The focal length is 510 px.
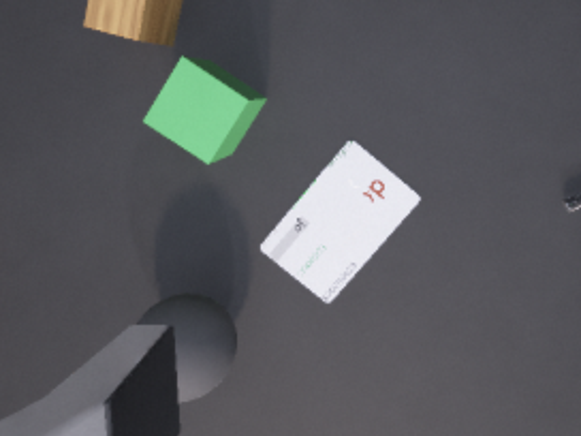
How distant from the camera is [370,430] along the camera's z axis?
33.3 cm

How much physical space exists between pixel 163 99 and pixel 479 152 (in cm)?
17.2

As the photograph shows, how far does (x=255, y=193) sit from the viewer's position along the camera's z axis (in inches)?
12.12

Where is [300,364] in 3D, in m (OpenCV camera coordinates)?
(0.008, 0.089, 0.331)

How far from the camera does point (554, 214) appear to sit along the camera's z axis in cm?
27.7

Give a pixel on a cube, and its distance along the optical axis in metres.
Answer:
(203,110), 0.261 metres

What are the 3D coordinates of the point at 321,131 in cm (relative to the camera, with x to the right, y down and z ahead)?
(1.8, -5.0, 29.1)

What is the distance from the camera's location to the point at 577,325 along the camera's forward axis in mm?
291

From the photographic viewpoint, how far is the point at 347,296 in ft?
1.028

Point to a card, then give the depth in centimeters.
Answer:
(340,221), 30.1 centimeters

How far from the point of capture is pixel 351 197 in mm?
297

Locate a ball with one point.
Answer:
(197, 340)

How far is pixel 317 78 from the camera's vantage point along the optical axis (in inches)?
11.16

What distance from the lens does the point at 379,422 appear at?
1.085 feet
